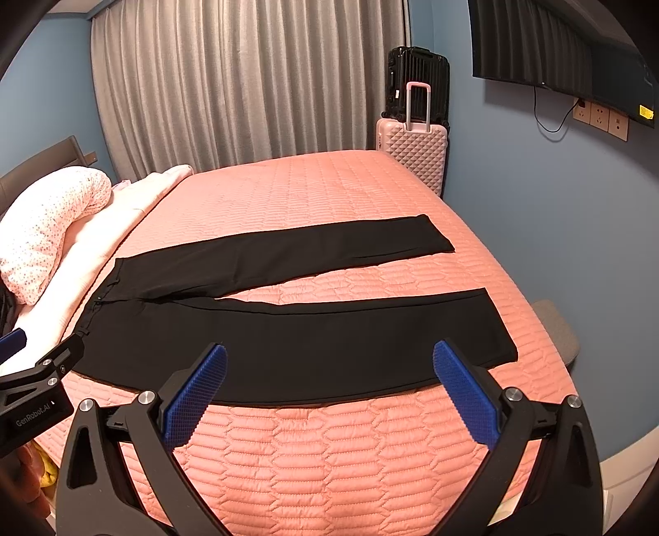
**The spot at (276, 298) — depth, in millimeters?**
474 millimeters

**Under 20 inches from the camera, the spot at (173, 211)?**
no

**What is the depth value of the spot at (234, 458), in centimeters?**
24.5 centimeters

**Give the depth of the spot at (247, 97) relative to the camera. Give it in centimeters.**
138.2 centimeters

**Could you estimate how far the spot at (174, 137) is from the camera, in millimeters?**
1492 millimeters

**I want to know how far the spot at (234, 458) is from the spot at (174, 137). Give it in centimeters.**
207.5 centimeters

